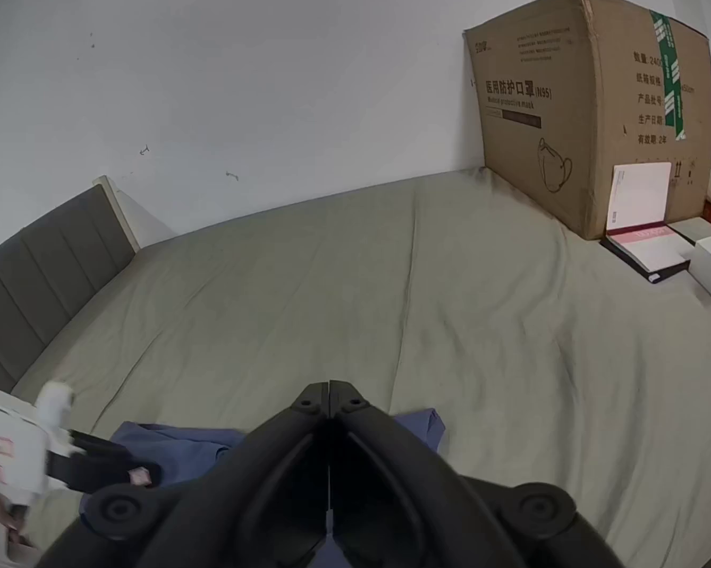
Looking at this photo, what's the depth of point x=161, y=171 in centimeters? Tell me briefly.

The distance between the lens and point x=161, y=171 is 96.9 cm.

Tell me how far into the scene point x=580, y=188 sits, measured from the camera. I need it in centimeters. Tell me briefly.

The estimated depth of point x=580, y=188 from the camera is 49.8 cm.

Which is farther from the spot the photo was taken from, point x=320, y=361 or point x=481, y=62? Tell me briefly.

Looking at point x=320, y=361 and point x=481, y=62, the one further back is point x=481, y=62.

At what distance from the camera does point x=240, y=205 appear in centimeters? Tell me briefly.

The distance from the camera to point x=240, y=205 is 107.4 cm.

How far away from the viewer does point x=234, y=239 sit in centimeters? Tell me briefly.

The camera sees point x=234, y=239 at a depth of 90.1 cm.

